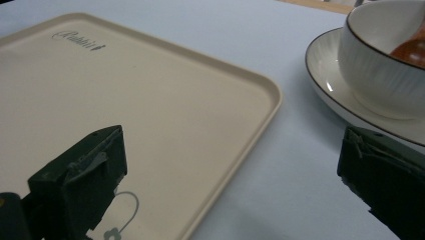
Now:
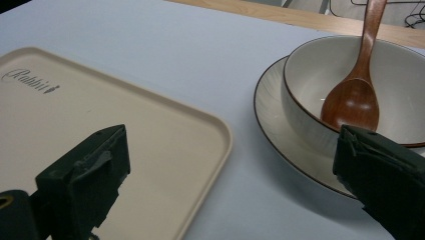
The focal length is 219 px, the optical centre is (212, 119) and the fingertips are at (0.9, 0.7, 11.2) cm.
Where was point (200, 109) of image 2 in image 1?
[248, 70]
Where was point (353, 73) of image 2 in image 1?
[418, 33]
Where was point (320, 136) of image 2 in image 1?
[390, 77]
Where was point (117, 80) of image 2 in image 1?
[161, 42]
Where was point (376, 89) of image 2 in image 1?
out of view
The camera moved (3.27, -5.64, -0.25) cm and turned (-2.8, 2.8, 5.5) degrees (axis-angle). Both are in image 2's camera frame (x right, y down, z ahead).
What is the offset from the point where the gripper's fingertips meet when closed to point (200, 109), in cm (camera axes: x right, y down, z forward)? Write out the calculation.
Match in image 1: (248, 70)
Lens distortion: small
Without the rotation = (248, 70) rotated by (2.8, -2.8, -5.5) degrees = (232, 56)
Disparity in y = 56 - 109 = -53 px
Pixels from centre = 56 - 119 = -63 px
Depth = (focal length * move down - pixels from centre * move ahead) / disparity = (219 * (-5.64) - (-63) * (-0.25)) / (-53) = (-1235.16 - 15.75) / (-53) = -1250.91 / (-53) = 23.6 cm
Right of the camera = (x - centre x) * depth / focal length = (200 - 212) * 23.6 / 219 = -1.3 cm
Down from the camera = (y - centre y) * depth / focal length = (109 - 119) * 23.6 / 219 = -1.1 cm
From the fingertips = (right, down, depth) - fingertips = (-1.3, -1.1, 23.6) - (0.9, 0.7, 11.2) = (-2.2, -1.8, 12.4) cm
Between the fingers? no
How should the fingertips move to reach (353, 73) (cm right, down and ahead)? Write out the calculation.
Match in image 1: (418, 33)
Lens distortion: small
Without the rotation = (418, 33) rotated by (2.8, -2.8, -5.5) degrees = (394, 6)
Disparity in y = 6 - 73 = -67 px
Pixels from centre = 6 - 119 = -113 px
Depth = (focal length * move down - pixels from centre * move ahead) / disparity = (219 * (-5.64) - (-113) * (-0.25)) / (-67) = (-1235.16 - 28.25) / (-67) = -1263.41 / (-67) = 18.9 cm
Right of the camera ~ 12.3 cm
Down from the camera ~ -4.1 cm
From the fingertips = (right, down, depth) - fingertips = (12.3, -4.1, 18.9) - (0.9, 0.7, 11.2) = (11.4, -4.8, 7.7) cm
Between the fingers? no
